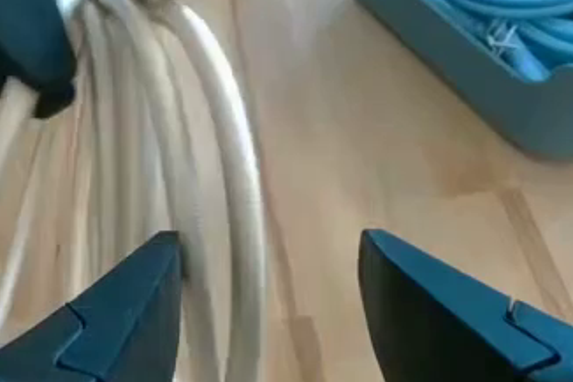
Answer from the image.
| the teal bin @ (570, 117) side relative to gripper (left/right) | Right. |
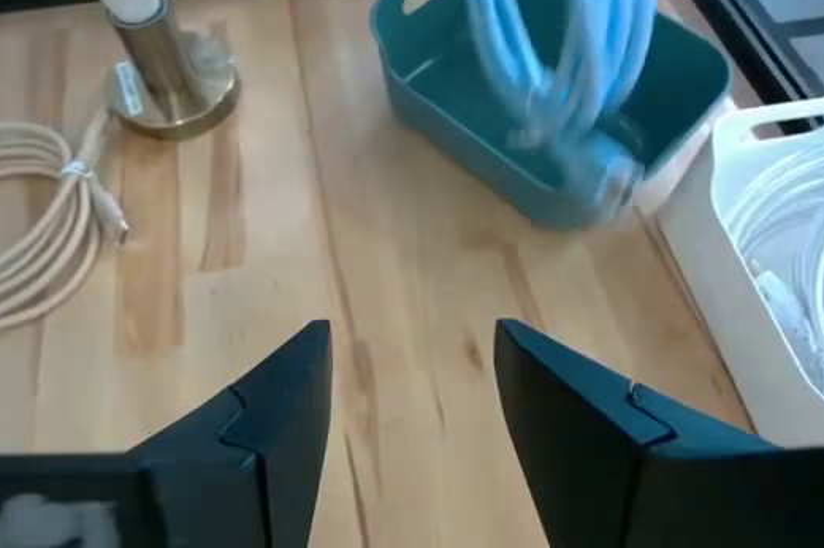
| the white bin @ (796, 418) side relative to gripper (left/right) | Right. |
